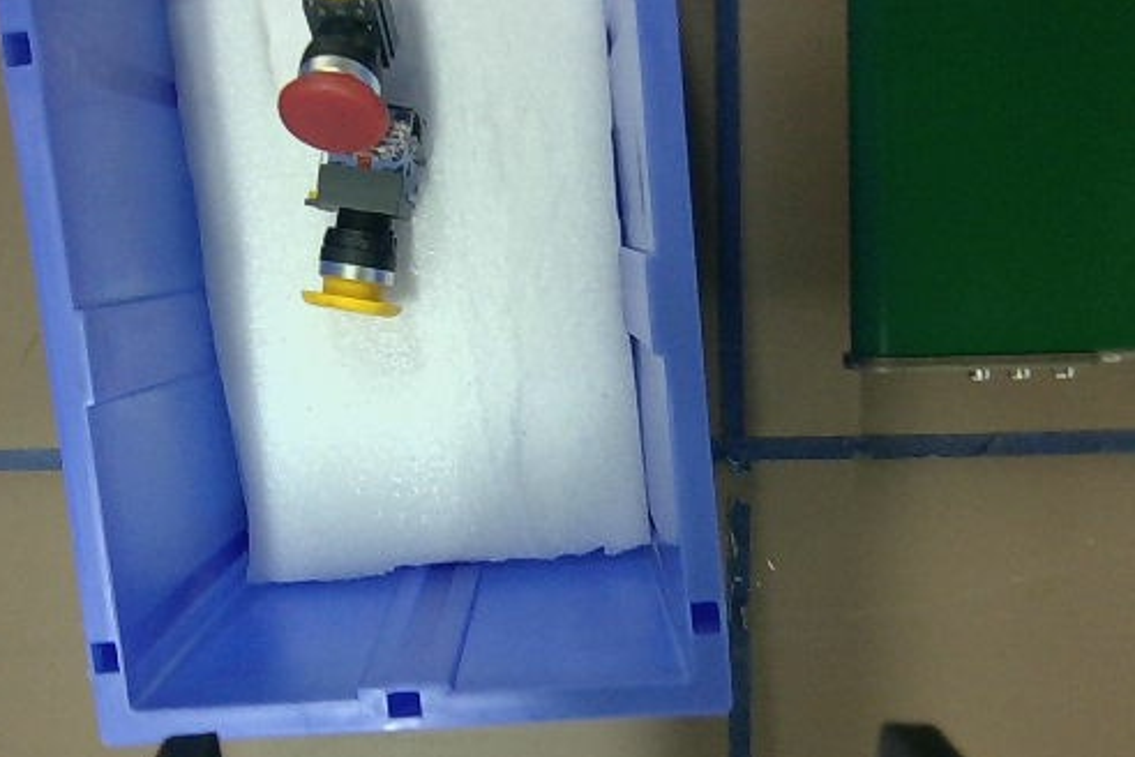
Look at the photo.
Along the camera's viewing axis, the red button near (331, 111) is fifteen inches out.
